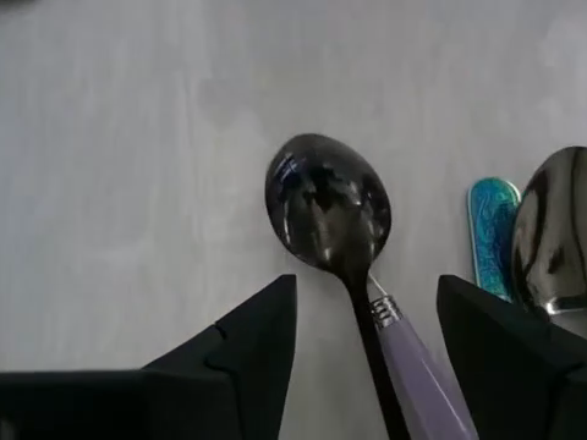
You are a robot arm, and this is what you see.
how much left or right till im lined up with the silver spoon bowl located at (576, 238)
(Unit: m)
Right by 0.070 metres

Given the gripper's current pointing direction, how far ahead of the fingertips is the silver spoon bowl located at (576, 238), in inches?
Approximately 0.9 inches

